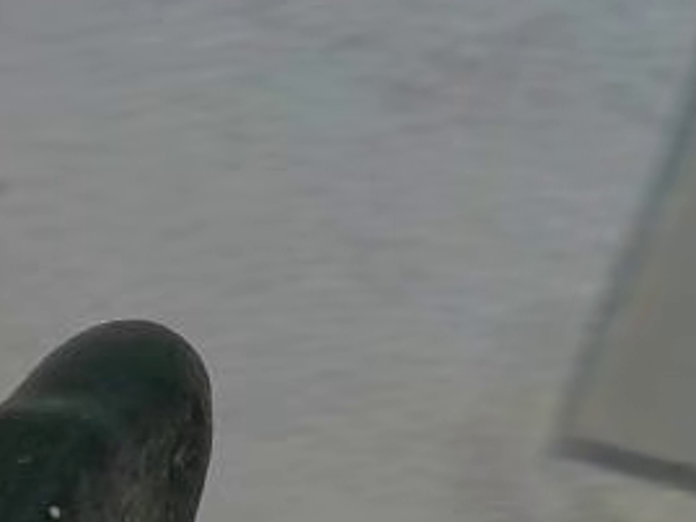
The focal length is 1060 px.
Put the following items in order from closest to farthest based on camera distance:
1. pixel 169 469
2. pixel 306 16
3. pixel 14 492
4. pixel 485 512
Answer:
pixel 14 492 → pixel 169 469 → pixel 306 16 → pixel 485 512

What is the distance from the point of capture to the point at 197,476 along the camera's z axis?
10.1 centimetres

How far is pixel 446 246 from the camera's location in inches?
8.03

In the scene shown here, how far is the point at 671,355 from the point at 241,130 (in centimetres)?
9.5

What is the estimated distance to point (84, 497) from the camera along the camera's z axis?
0.072m

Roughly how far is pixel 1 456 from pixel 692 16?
14.7 centimetres

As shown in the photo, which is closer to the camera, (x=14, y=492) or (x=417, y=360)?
(x=14, y=492)

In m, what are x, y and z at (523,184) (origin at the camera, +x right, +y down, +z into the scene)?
(0.034, -0.014, 0.197)

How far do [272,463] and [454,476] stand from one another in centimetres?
3.9

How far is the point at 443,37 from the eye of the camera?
189 mm

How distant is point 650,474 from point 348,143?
3.74 inches

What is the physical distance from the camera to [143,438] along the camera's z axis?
8.4cm

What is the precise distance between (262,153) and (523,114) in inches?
1.96

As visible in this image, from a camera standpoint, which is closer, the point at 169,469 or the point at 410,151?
the point at 169,469

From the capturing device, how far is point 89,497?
0.072 m

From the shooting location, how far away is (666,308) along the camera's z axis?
0.662 feet

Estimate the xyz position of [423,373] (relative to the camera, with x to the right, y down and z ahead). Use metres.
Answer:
(0.016, 0.023, 0.216)

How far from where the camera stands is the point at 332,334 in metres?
0.215

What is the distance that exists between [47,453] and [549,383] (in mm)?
152

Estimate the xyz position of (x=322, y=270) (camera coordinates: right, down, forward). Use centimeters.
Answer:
(-0.5, 0.2, 21.0)

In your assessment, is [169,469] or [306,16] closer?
[169,469]

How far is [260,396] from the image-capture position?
0.223 metres

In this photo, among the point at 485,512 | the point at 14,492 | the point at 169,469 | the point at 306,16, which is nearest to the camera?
the point at 14,492
